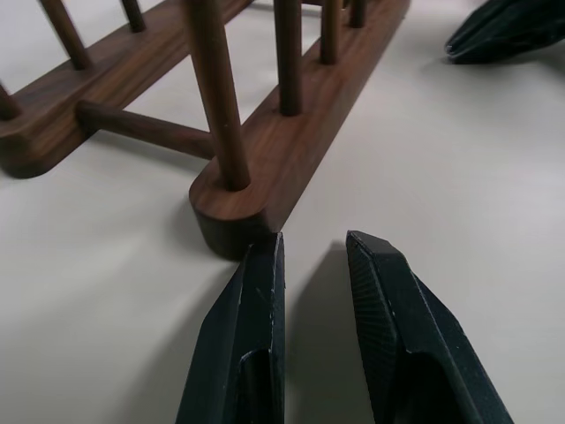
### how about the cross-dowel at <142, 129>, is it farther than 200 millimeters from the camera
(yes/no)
no

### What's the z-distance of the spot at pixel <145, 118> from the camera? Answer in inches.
5.0 inches

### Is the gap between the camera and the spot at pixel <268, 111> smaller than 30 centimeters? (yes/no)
yes

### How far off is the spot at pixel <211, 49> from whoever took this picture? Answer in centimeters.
6.4 centimeters

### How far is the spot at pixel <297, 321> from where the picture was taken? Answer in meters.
0.090 meters

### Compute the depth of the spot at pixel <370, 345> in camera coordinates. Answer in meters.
0.074 meters

